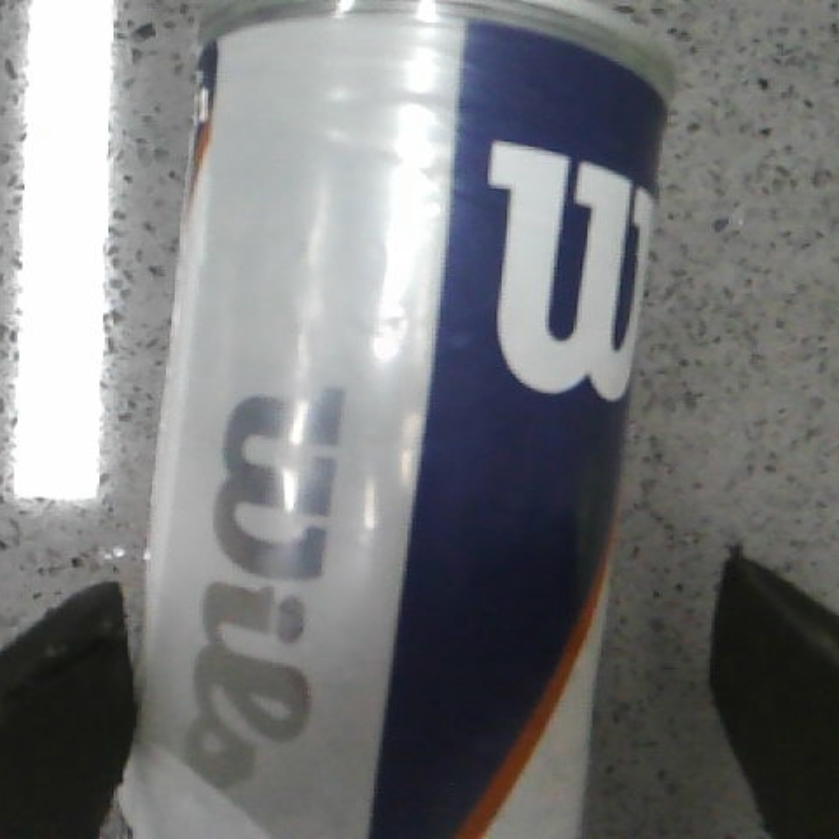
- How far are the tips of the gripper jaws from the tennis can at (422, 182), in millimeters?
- about 63 millimeters
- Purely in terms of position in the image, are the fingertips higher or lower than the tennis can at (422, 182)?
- lower
